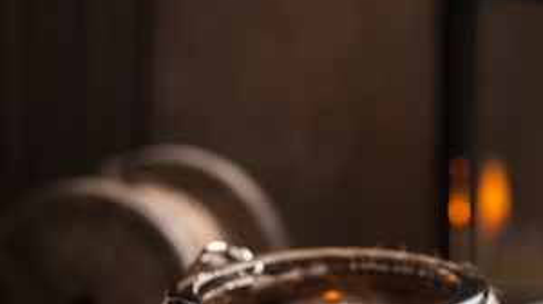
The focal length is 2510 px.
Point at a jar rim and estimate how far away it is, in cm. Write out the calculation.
Location: (321, 295)
Edge pixels: (169, 295), (487, 292)
Size in pixels = sqrt((487 - 169)^2 + (295 - 292)^2) = 318 px
Actual size: about 7.3 cm
Distance from the camera = focal length * actual size / size in pixels = 2510 * 7.3 / 318 = 57.6 cm
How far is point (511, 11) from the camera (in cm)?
110.9
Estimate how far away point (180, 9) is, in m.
1.101
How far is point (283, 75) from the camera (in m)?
1.118
